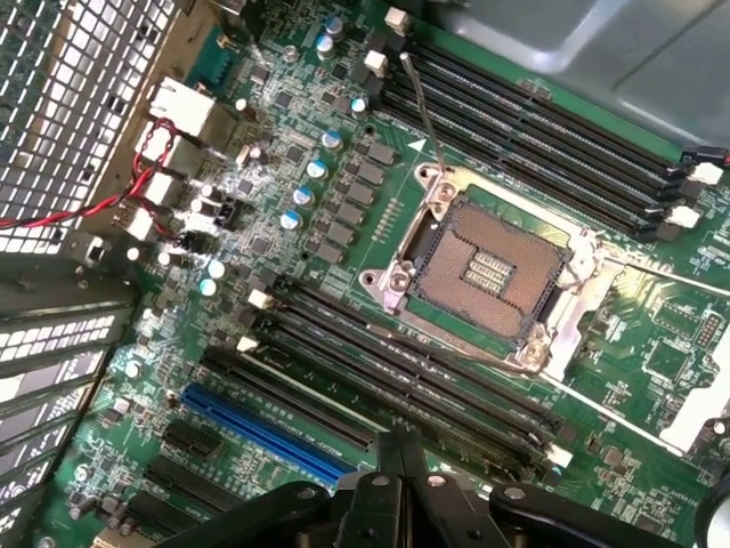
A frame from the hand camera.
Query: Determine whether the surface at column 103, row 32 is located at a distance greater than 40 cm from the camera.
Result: No.
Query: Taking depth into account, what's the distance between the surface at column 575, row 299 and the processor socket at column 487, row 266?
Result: roughly 4.1 cm
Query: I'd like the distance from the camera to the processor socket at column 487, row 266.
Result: I'd say 21.0 cm.
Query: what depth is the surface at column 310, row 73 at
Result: Close to 21.2 cm.
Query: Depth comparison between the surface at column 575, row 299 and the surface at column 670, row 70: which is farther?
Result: I'd go with the surface at column 575, row 299.
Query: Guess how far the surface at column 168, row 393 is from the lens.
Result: Close to 22.0 cm.
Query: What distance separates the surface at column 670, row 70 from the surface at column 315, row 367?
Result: I'd say 18.4 cm.
